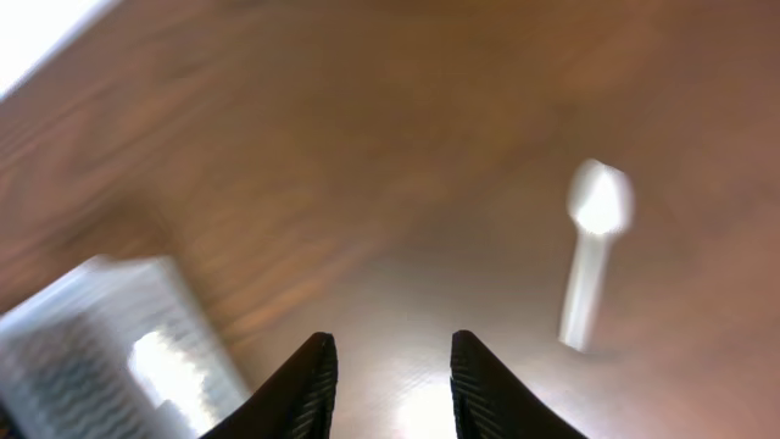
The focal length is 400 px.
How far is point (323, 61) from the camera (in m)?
0.367
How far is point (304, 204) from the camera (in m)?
0.378
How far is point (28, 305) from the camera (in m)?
0.314
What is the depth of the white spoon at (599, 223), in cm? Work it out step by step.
Actual span ≈ 15.1 cm
Endpoints: (592, 330), (603, 165)
Apparent span = √((603 − 592)² + (330 − 165)²) = 165 px
Distance = focal length × actual span ÷ apparent span = 400 × 15.1 ÷ 165 = 36.6 cm
